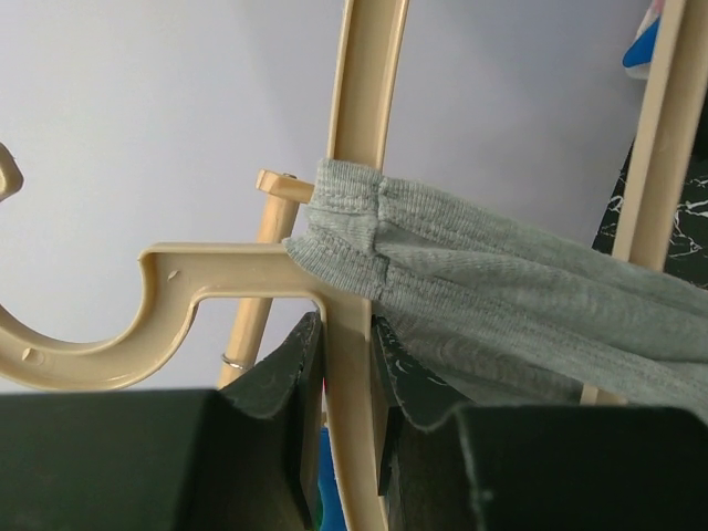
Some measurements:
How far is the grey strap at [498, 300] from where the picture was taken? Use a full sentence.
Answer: The picture puts the grey strap at [498, 300] at a depth of 13.2 cm.
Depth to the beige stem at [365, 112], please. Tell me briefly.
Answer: The beige stem at [365, 112] sits 11.7 cm from the camera.
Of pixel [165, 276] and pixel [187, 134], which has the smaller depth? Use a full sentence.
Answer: Measured from the camera, the closer of pixel [165, 276] and pixel [187, 134] is pixel [165, 276].
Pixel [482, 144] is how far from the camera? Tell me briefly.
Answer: The range from the camera to pixel [482, 144] is 66.3 cm.
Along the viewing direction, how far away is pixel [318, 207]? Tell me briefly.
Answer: Measured from the camera, pixel [318, 207] is 12.0 cm away.
